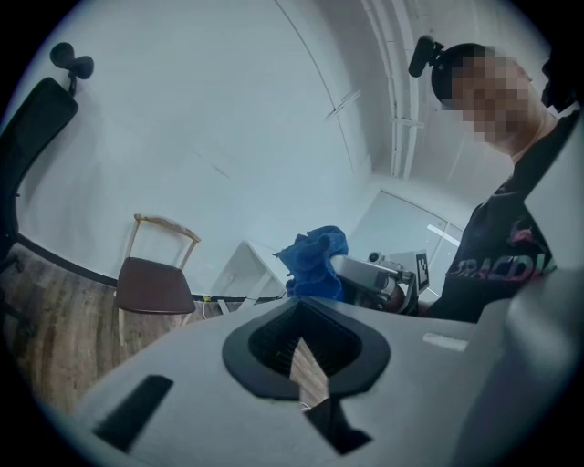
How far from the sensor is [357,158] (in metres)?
1.58

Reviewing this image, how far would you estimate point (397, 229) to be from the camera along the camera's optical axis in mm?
1638

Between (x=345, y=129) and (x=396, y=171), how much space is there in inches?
48.31

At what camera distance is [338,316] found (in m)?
0.07

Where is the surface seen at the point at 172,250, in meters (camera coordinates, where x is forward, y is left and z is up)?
(0.736, 0.827, -0.120)

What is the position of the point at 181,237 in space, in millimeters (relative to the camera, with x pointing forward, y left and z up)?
(753, 752, -34)

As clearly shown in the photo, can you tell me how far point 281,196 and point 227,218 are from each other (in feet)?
1.55

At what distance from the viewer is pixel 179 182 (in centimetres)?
61.4

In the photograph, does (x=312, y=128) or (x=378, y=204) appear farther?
(x=378, y=204)

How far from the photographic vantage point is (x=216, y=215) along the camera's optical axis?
86.1cm

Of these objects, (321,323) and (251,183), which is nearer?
(321,323)

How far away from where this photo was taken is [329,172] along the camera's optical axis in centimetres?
138.0

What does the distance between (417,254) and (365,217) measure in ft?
6.43

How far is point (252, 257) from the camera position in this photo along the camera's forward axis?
1.27 meters

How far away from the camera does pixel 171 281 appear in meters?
0.61

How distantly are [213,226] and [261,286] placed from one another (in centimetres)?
56.8

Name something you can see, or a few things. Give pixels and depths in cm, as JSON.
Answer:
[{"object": "cloth", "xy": [315, 259], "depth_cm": 12.4}]

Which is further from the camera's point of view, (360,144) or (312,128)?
(360,144)
